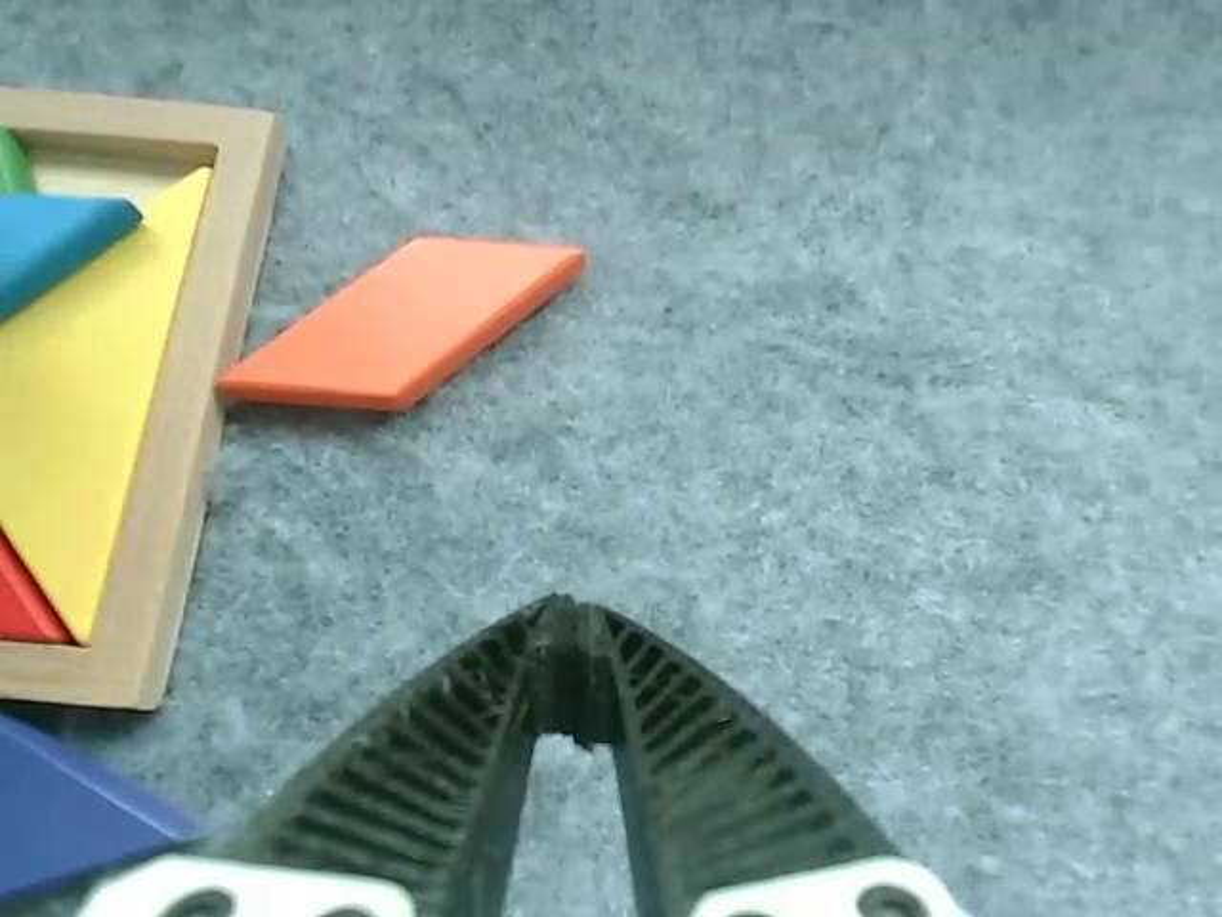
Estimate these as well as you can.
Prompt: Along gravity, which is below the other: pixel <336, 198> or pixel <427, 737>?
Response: The one that's lower is pixel <336, 198>.

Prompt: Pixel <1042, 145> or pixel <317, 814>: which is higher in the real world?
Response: Of pixel <1042, 145> and pixel <317, 814>, pixel <317, 814> is higher.

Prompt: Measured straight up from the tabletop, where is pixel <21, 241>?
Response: Measured up from the tabletop, pixel <21, 241> is at 1.8cm.

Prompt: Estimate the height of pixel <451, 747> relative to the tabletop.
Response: Relative to the tabletop, the height of pixel <451, 747> is 6.4cm.

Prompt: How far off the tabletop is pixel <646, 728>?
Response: Measured up from the tabletop, pixel <646, 728> is at 6.2cm.

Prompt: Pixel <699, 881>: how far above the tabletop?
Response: Measured up from the tabletop, pixel <699, 881> is at 8.0cm.

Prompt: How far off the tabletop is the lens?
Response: The lens's height over the tabletop is 16.4cm.

